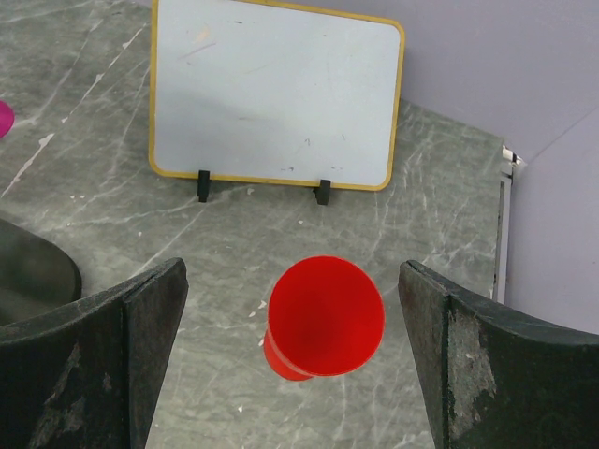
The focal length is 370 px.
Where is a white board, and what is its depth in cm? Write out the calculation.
Position in the image: (273, 93)
Edges: (151, 84), (398, 101)
Size in the image = √((398 − 151)² + (101 − 84)²) = 248 px
Physical size ≈ 29.8 cm
Distance from the camera = focal length × physical size / size in the image = 370 × 29.8 / 248 = 44.5 cm
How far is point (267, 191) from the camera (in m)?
0.478
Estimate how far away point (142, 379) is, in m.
0.109
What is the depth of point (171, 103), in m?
0.423
